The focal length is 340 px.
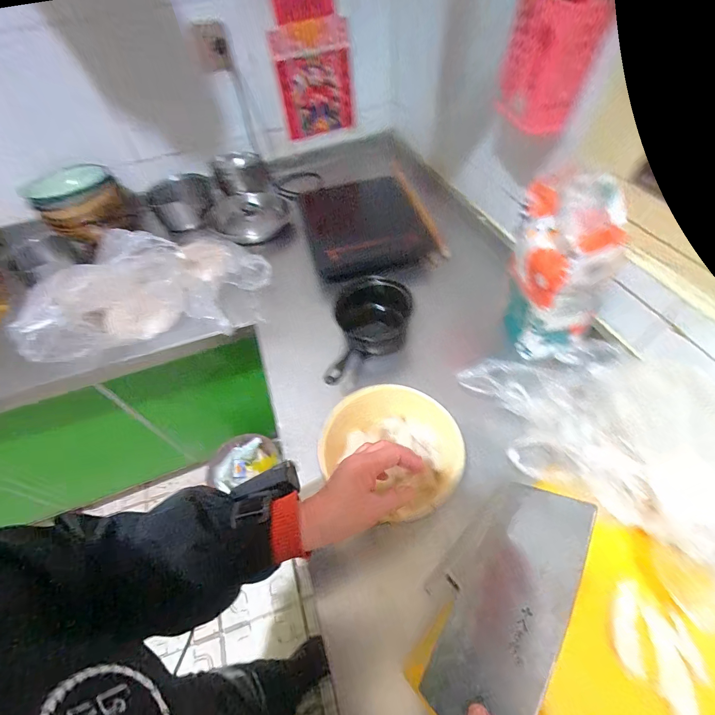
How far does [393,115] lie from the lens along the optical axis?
1104 millimetres

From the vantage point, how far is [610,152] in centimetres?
49.1

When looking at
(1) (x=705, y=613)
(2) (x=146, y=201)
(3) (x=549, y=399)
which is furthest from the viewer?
(2) (x=146, y=201)

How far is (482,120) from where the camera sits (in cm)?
89.5

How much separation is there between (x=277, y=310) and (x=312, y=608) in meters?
0.90

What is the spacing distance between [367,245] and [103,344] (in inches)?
23.33

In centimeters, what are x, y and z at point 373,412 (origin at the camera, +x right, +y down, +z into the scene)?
(2.3, 8.1, 50.5)

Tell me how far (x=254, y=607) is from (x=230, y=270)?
990 mm

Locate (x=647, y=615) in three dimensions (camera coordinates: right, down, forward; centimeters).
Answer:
(32.5, 28.9, 38.3)

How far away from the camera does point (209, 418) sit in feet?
3.43

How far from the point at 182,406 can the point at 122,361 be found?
0.981 feet

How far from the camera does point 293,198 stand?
1.07 meters

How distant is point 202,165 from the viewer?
0.99 meters

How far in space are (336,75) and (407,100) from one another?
0.27m

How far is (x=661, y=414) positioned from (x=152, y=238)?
37.19 inches

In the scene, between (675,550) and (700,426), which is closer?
(675,550)

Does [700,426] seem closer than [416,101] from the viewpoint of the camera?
Yes

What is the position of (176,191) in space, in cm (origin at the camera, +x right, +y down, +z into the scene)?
(-51.7, -47.3, 97.4)

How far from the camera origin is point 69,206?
33.68 inches

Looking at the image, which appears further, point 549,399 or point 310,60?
point 310,60

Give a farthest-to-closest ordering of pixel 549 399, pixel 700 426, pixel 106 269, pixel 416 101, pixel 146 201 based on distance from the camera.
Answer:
pixel 416 101, pixel 146 201, pixel 106 269, pixel 549 399, pixel 700 426

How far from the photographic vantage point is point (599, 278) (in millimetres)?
455

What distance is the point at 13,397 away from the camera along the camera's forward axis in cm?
73.5
